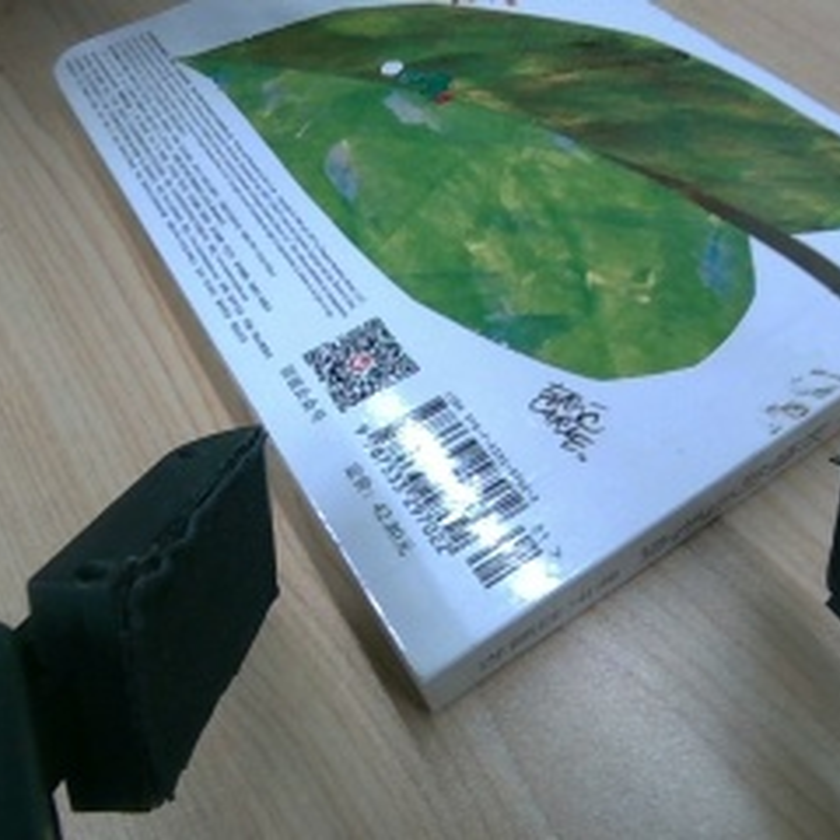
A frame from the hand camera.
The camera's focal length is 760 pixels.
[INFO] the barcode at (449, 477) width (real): 1.5 centimetres.
